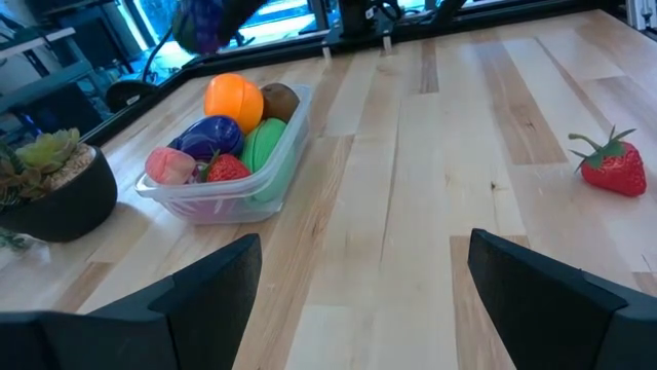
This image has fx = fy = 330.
| depth at the point at (x=102, y=28) | 3.566 m |
| depth at the point at (x=469, y=348) | 0.165 m |
| depth at the point at (x=494, y=264) | 0.091 m |
| depth at the point at (x=338, y=103) | 0.431 m |
| depth at the point at (x=302, y=73) | 0.558 m |
